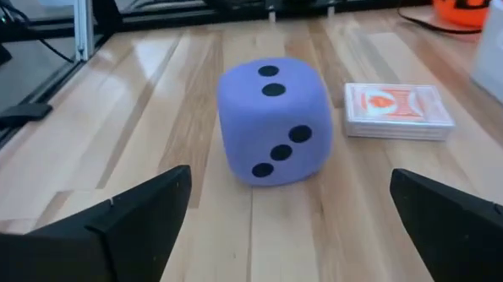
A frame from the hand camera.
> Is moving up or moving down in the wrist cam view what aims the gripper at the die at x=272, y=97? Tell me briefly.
Head up to aim at the die at x=272, y=97.
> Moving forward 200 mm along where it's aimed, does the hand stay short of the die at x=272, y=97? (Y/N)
N
